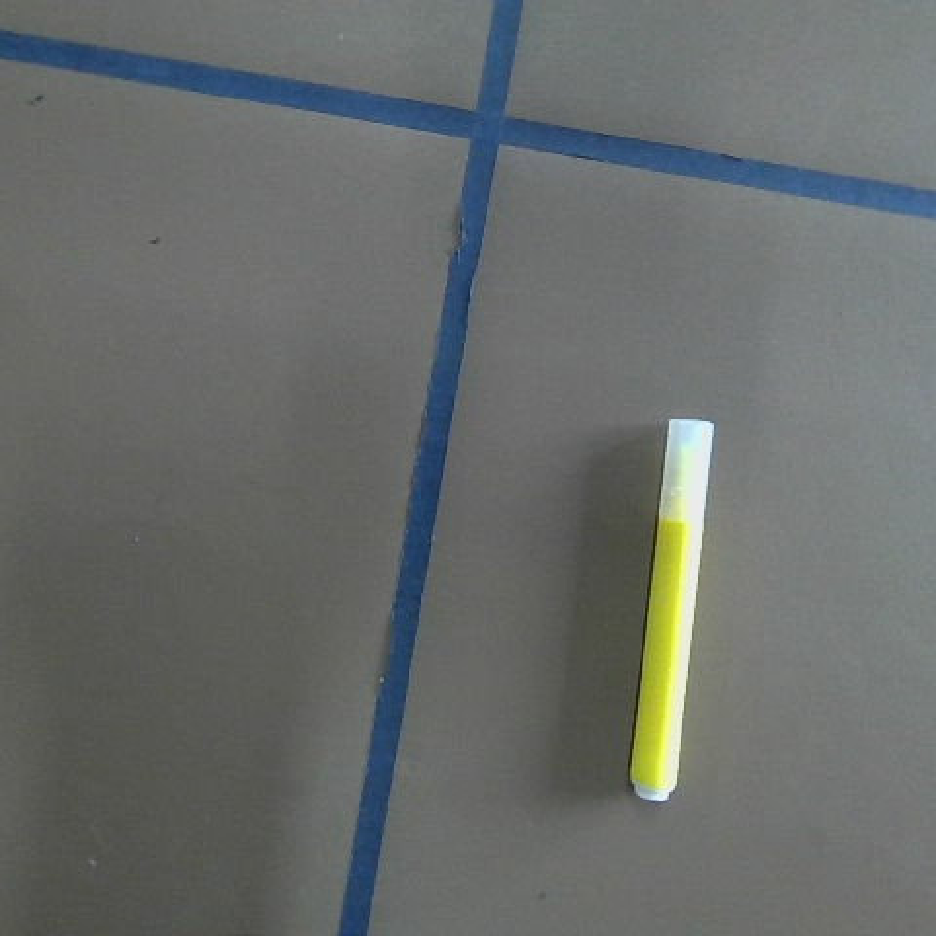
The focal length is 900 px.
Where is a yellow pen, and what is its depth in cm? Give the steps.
Location: (689, 449)
Edges: (650, 800), (690, 420)
Span in pixels = √((690 - 650)² + (800 - 420)²) = 382 px
Actual span ≈ 13.4 cm
Depth = focal length × actual span / span in pixels = 900 × 13.4 / 382 = 31.6 cm
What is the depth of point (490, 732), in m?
0.32
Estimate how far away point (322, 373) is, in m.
0.32
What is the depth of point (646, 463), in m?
0.33
